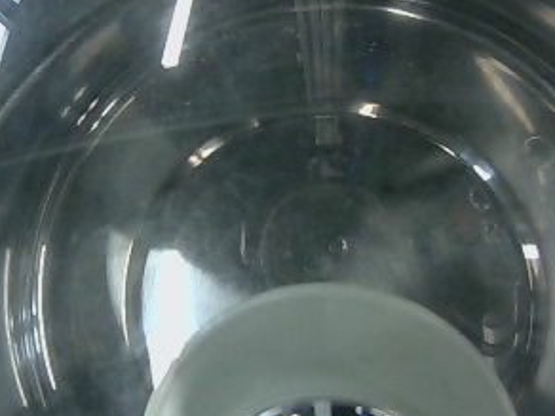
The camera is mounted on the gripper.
**I'd like to know the distance between the spot at pixel x=99, y=316 and the spot at pixel x=327, y=124. (Unit: mm) Reply in plain English.**
The segment joining the spot at pixel x=99, y=316 and the spot at pixel x=327, y=124 has a length of 87 mm.

**I'd like to know the distance between the spot at pixel x=99, y=211 and the spot at pixel x=59, y=348. (Unit: mm) Reply in plain English.**
The segment joining the spot at pixel x=99, y=211 and the spot at pixel x=59, y=348 has a length of 41 mm.

**I'd like to know the distance between the spot at pixel x=305, y=219 and the spot at pixel x=354, y=310. (Unit: mm) Reply in plain English.**
The segment joining the spot at pixel x=305, y=219 and the spot at pixel x=354, y=310 has a length of 98 mm.

